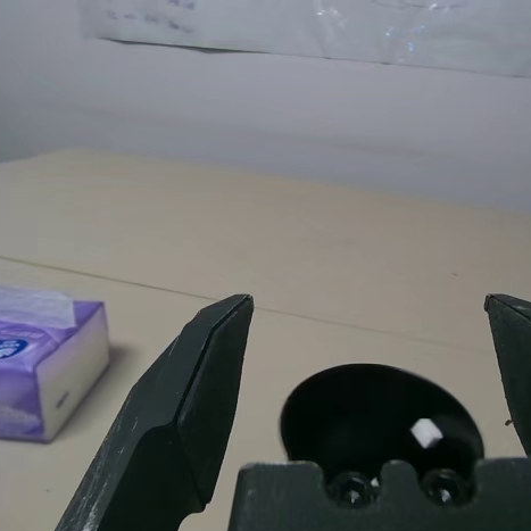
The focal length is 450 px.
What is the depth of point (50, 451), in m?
0.299
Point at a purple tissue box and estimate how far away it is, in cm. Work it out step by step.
Pixel: (28, 374)
Edge pixels: (36, 326), (36, 440)
Apparent size = 440 - 326 = 114 px
True size: about 7.6 cm
Depth = focal length * true size / apparent size = 450 * 7.6 / 114 = 30.0 cm
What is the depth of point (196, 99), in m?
1.413
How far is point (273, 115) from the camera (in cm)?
138.5
